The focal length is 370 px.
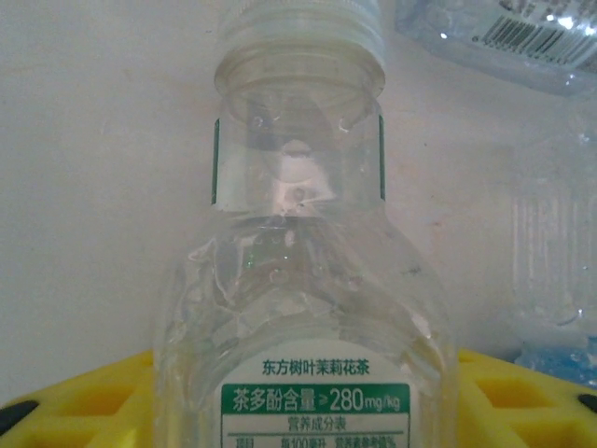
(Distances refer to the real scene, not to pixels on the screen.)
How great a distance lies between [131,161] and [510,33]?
0.109m

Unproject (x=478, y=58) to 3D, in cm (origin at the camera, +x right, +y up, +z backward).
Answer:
(6.3, 5.8, -12.7)

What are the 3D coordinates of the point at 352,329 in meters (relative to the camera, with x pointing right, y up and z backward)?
(0.009, -0.018, -0.062)

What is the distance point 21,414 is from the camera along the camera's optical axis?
6.0 centimetres

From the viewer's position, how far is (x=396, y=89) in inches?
4.87

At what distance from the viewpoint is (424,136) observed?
12.4 centimetres

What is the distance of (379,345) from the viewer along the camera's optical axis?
0.061m

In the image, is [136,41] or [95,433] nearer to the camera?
[95,433]

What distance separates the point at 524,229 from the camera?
12.7 cm

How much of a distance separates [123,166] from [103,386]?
0.065 metres

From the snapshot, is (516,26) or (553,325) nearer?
(516,26)

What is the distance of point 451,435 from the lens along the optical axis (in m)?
0.068

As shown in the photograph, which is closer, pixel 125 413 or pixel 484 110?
pixel 125 413

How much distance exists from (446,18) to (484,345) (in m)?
0.101

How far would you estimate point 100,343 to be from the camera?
0.349ft

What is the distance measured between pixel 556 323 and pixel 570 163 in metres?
0.057

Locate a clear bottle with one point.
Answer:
(298, 233)

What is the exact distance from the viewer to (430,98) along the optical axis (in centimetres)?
12.5
